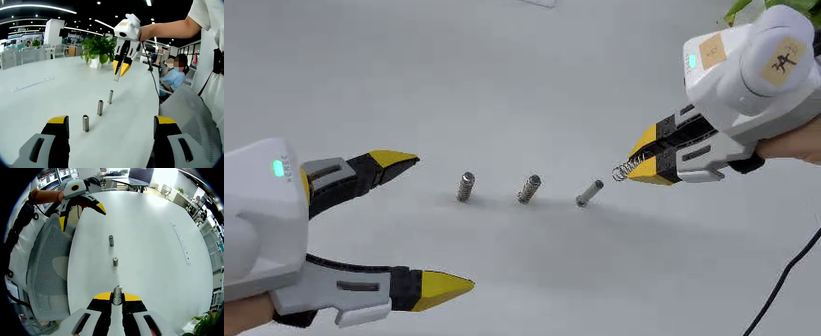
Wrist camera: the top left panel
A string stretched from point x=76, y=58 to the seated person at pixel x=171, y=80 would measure 1.328 m.
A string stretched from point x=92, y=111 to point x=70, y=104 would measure 0.090 m.
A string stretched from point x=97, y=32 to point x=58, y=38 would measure 2.806 m.
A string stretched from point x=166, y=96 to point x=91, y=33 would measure 6.367 m.
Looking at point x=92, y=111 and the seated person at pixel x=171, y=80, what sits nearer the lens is point x=92, y=111.
